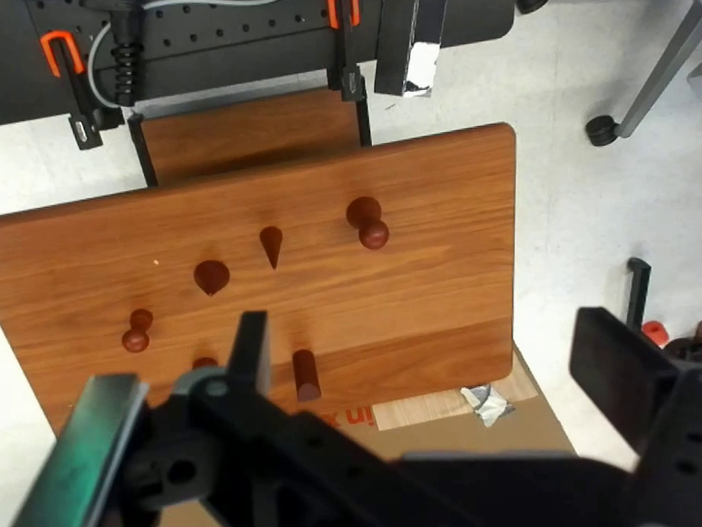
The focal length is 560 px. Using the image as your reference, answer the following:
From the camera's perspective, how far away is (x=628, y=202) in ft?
5.052

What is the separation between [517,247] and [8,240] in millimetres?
1275

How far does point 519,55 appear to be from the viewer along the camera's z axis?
1.314 metres

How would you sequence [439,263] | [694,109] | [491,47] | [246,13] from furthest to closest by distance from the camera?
[694,109]
[491,47]
[439,263]
[246,13]

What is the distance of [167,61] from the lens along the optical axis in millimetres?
545

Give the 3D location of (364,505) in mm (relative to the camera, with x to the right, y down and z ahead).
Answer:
(2, 32, 74)

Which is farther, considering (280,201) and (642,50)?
(642,50)

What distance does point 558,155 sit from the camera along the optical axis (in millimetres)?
1446

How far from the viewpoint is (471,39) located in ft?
1.954

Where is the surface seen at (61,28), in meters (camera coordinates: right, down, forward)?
(-0.269, -0.218, 0.514)

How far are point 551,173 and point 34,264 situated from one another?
1245mm

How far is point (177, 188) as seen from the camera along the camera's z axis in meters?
0.582

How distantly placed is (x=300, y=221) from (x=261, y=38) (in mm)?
190

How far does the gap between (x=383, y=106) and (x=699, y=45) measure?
757mm

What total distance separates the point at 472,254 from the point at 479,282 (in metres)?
0.041

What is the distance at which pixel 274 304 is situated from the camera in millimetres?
662

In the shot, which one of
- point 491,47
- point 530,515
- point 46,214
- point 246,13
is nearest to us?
point 530,515

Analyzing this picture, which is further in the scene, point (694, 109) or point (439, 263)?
point (694, 109)

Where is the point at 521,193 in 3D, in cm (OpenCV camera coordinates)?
(44.2, -18.2, 148.0)

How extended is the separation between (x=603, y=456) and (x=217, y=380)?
2216 millimetres

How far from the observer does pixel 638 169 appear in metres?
1.499

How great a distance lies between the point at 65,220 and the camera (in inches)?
22.62

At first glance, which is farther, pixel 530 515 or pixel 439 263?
pixel 439 263
